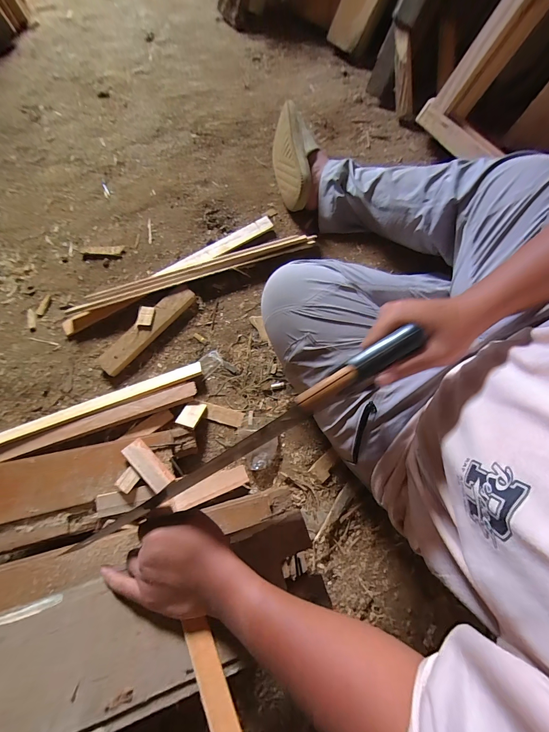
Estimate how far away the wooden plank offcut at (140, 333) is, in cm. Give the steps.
Edges: (102, 371), (189, 289)
Physical span ≈ 27.2 cm
Span in pixels = √((189 − 102)² + (371 − 289)²) = 120 px
Focal length ≈ 290 px
Distance = focal length × physical span ÷ span in pixels = 290 × 27.2 ÷ 120 = 65.7 cm
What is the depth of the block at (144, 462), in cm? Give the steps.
Edges: (129, 444), (166, 486)
Physical span ≈ 9.7 cm
Span in pixels = √((166 − 129)² + (486 − 444)²) = 56 px
Distance = focal length × physical span ÷ span in pixels = 290 × 9.7 ÷ 56 = 50.2 cm
